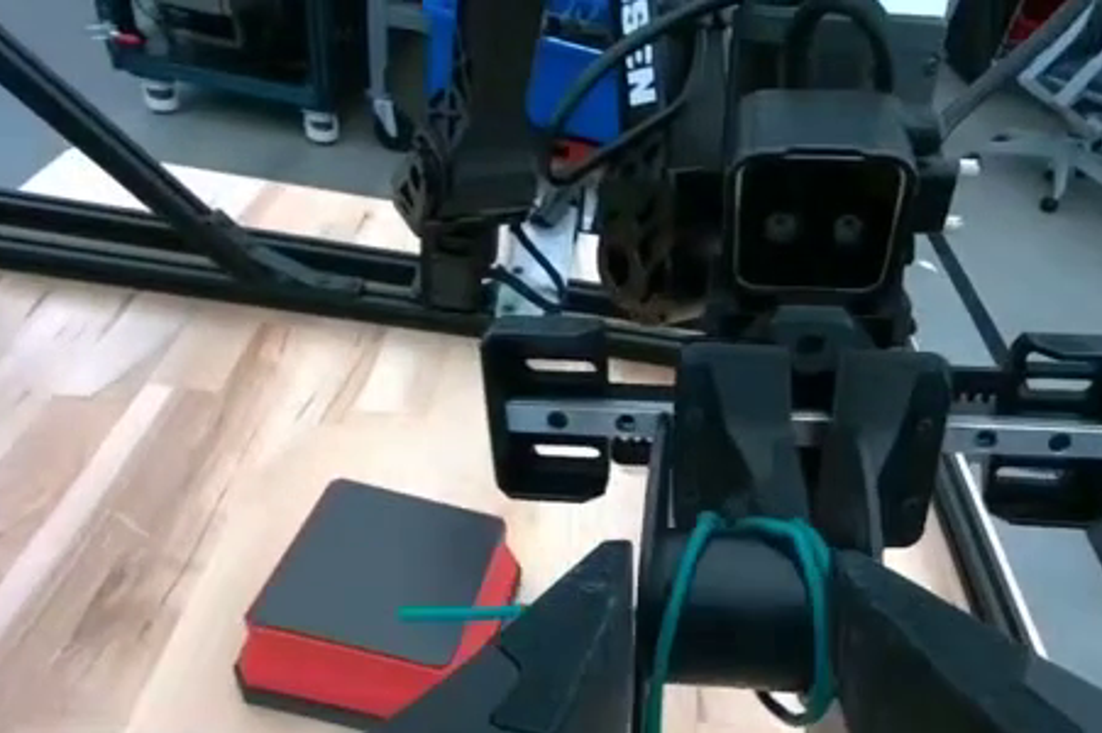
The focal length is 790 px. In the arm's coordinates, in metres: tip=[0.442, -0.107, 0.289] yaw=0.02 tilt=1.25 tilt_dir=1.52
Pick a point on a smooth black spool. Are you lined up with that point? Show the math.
Smooth black spool: at (736, 609)
Where the gripper would land if lowered vertically: (694, 685)
Error right in the picture: about 0.004 m
Error up in the picture: about 0.009 m
Picture right, in the arm's axes = (cos(yaw), sin(yaw)) = (cos(0.02), sin(0.02)) = (1.000, 0.020)
Picture up, in the arm's axes = (-sin(yaw), cos(yaw)) = (-0.020, 1.000)
Move = error right * picture right + error up * picture up = 0.004 * (1.000, 0.020) + 0.009 * (-0.020, 1.000) = (0.004, 0.009) m
New position = tip + move = (0.442, -0.107) + (0.004, 0.009) = (0.446, -0.098) m
Distance to move = sqrt(0.004^2 + 0.009^2) = 0.010 m
Lined up (within 0.02 m)? 0.010 < 0.02, so yes
